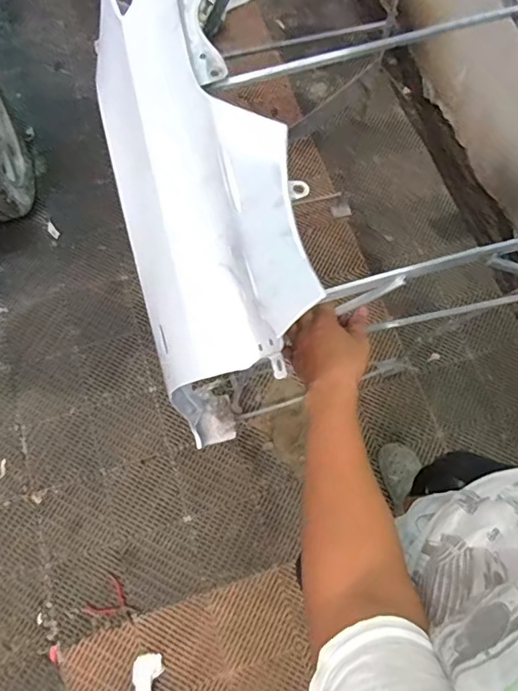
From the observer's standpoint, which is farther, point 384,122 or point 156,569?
point 384,122

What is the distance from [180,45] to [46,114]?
4.782 feet

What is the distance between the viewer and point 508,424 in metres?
1.516

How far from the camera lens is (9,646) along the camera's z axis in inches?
48.71

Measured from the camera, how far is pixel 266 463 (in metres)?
1.431

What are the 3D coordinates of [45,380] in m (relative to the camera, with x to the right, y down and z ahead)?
(-0.653, 0.107, 1.467)

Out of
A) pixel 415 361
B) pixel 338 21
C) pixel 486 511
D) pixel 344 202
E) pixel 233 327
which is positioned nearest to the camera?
pixel 486 511

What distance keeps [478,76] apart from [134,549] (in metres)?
1.843

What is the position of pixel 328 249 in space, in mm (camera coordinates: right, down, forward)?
(241, -334, 1672)

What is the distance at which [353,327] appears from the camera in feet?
2.005

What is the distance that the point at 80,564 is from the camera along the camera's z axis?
51.58 inches

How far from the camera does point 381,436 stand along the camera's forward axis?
4.659ft

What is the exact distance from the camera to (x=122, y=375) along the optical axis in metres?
1.506

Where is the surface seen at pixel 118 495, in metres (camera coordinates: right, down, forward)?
(-0.405, 0.430, 1.379)

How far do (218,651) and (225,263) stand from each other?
1140 mm

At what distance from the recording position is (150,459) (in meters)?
1.414

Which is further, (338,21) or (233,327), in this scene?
(338,21)

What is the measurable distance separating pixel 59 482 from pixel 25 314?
1.751ft

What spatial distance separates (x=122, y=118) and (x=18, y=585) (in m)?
1.211

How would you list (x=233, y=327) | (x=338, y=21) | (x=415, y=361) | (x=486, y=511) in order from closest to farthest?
1. (x=486, y=511)
2. (x=233, y=327)
3. (x=415, y=361)
4. (x=338, y=21)

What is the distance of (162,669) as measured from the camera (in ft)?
4.029

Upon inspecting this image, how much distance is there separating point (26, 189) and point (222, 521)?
124.3 centimetres
